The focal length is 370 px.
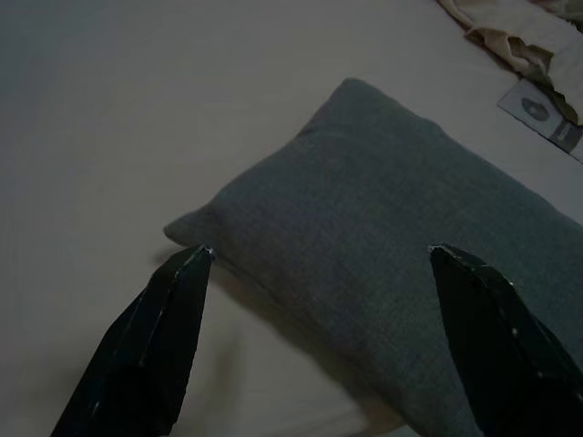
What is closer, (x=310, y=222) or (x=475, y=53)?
(x=310, y=222)

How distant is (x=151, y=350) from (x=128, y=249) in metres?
0.308

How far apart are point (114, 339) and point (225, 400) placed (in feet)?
0.840

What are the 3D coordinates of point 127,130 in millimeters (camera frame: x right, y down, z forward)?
(-195, -99, 433)

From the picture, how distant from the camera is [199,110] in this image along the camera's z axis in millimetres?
470

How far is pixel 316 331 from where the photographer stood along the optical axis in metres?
0.248

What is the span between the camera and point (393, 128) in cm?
33.5

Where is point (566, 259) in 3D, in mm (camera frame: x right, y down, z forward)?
(203, 33, 282)

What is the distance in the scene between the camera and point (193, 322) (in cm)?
9.4

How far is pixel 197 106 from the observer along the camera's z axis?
0.473 meters

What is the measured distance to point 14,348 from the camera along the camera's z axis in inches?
11.53

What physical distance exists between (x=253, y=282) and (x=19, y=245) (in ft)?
0.770

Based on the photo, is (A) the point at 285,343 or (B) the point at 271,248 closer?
(B) the point at 271,248

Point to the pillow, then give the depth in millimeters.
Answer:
[383, 238], 251 millimeters

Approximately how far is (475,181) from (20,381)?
0.389 metres

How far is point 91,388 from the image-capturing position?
6.3cm

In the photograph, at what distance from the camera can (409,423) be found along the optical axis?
24.0cm

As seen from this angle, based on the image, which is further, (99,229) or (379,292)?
(99,229)
